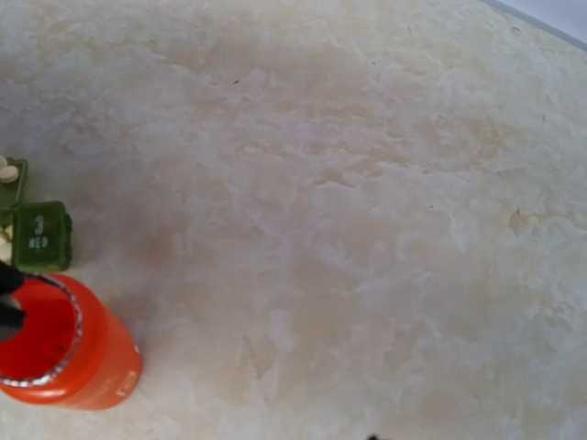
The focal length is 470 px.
Please verify whether the lens is less than 20 inches from the spot at pixel (311, 231). Yes or no?
Yes

The spot at pixel (539, 130) and the spot at pixel (253, 254): which one is nearer to the camera?
The spot at pixel (253, 254)

Give the depth of the spot at pixel (112, 156) relative to the camera. [inches] Roughly is fine.
12 inches

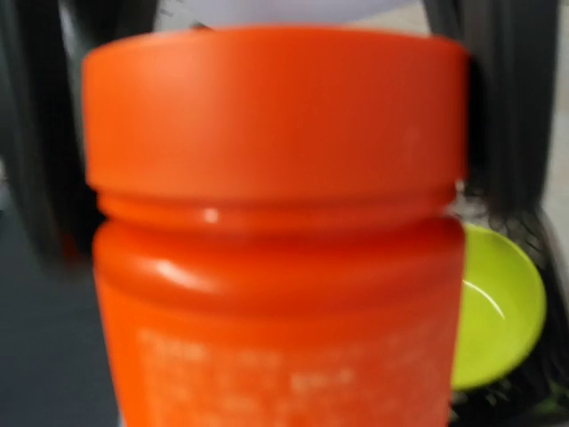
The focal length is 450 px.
Please verify whether the lens is less than 0.99 inches from the spot at pixel (372, 50). Yes or no?
No

The spot at pixel (34, 200) and the spot at pixel (83, 346): which one is nearer to the camera?
The spot at pixel (34, 200)

Give the depth of the spot at pixel (89, 258) relative to the camera. [inches] Roughly is fine.
3 inches

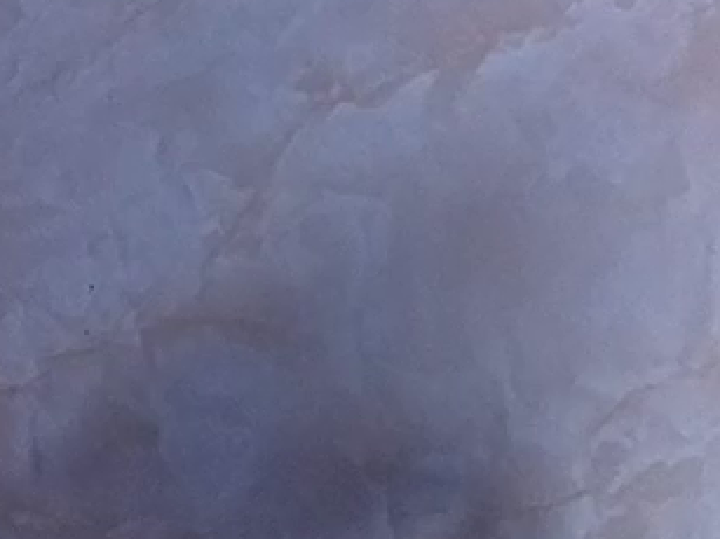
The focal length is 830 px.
Please verify whether the lens is less than 10 inches from the spot at pixel (428, 308). Yes or no?
Yes

Give the depth of the spot at pixel (291, 512) relative to the camera. [inches] Roughly is fine.
5 inches

